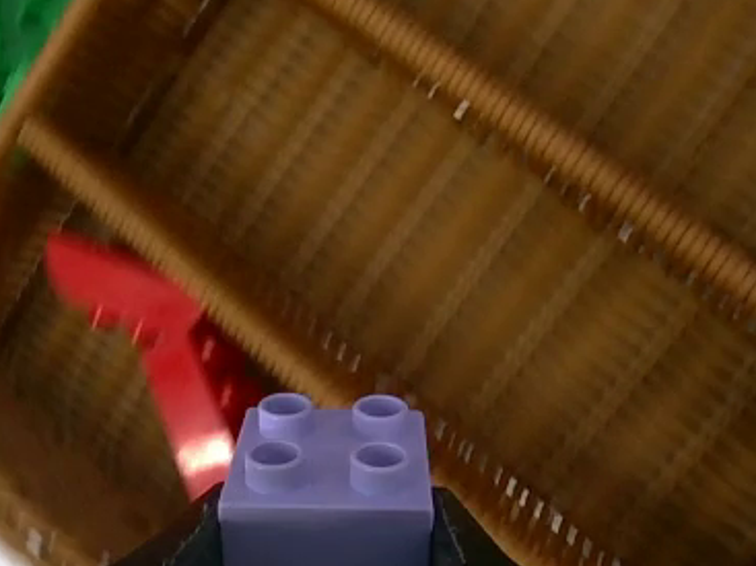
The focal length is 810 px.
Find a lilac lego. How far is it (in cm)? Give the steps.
Pixel: (328, 513)
Edges: (221, 498), (431, 503)
Apparent size = sqrt((431 - 221)^2 + (503 - 498)^2) = 210 px
Actual size: about 3.3 cm
Depth = focal length * actual size / apparent size = 810 * 3.3 / 210 = 12.7 cm
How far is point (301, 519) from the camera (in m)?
0.12
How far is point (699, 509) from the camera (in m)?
0.24
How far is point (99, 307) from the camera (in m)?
0.26
